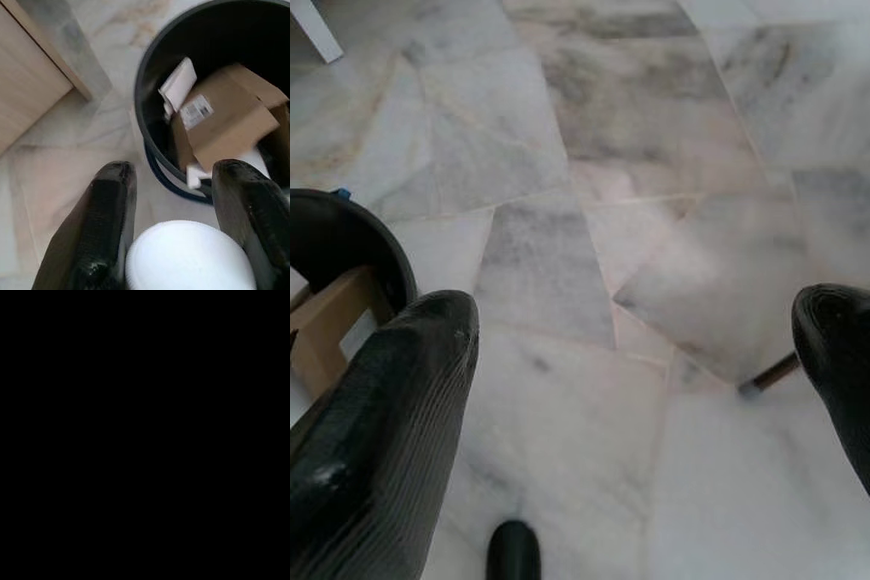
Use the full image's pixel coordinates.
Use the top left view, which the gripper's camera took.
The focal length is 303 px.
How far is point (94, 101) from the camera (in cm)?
73.7
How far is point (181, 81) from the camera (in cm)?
52.8
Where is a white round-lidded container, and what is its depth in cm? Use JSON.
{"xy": [191, 272], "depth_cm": 6.3}
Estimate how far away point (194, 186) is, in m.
0.383
